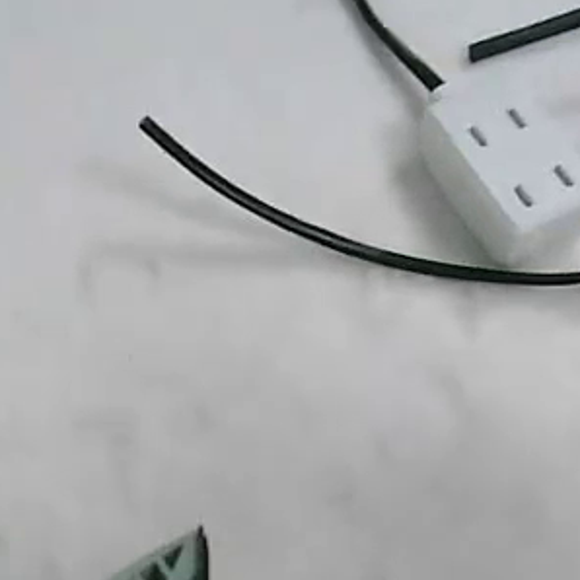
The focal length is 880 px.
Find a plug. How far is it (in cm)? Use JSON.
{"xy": [512, 176], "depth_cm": 22.8}
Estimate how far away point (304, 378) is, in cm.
23.6
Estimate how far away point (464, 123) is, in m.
0.23
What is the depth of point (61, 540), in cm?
22.7
